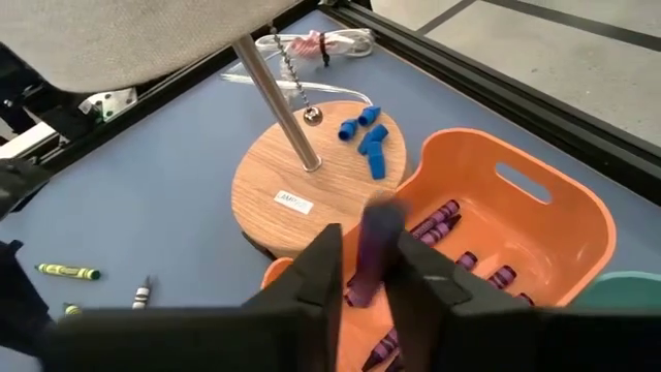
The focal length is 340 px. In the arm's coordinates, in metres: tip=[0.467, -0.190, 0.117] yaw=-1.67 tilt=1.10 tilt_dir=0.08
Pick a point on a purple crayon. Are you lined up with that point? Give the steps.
Purple crayon: pixel (374, 248)
Spot straight below the gripper: (414, 341)
Error right in the image ≈ 0.007 m (measured parallel to the ground, though from here the point appears left of the landing spot)
Error up in the image ≈ -0.012 m (measured parallel to the ground, though from here the point appears above the landing spot)
Image right, in the arm's axes = (cos(yaw), sin(yaw)) = (cos(-1.67), sin(-1.67)) = (-0.099, -0.995)
Image up, in the arm's axes = (-sin(yaw), cos(yaw)) = (0.995, -0.099)
Move = error right × image right + error up × image up = 0.007 × (-0.099, -0.995) + (-0.012) × (0.995, -0.099) = (-0.013, -0.006) m
Target = tip + move = (0.467, -0.190) + (-0.013, -0.006) = (0.454, -0.196) m
Length of the move = √((-0.013)² + (-0.006)²) = 0.014 m
Lined up (within 0.02 m)? 0.014 < 0.02, so yes
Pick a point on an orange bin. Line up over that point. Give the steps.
Orange bin: pixel (537, 223)
Spot straight below the gripper: (414, 341)
Error right in the image ≈ 0.080 m
Error up in the image ≈ 0.047 m
Image right, in the arm's axes = (cos(yaw), sin(yaw)) = (cos(-1.67), sin(-1.67)) = (-0.099, -0.995)
Image up, in the arm's axes = (-sin(yaw), cos(yaw)) = (0.995, -0.099)
Move = error right × image right + error up × image up = 0.080 × (-0.099, -0.995) + 0.047 × (0.995, -0.099) = (0.039, -0.084) m
Target = tip + move = (0.467, -0.190) + (0.039, -0.084) = (0.506, -0.274) m
Length of the move = √(0.039² + (-0.084)²) = 0.093 m
Lined up to begin with (within 0.02 m)? 0.093 ≥ 0.02, so no
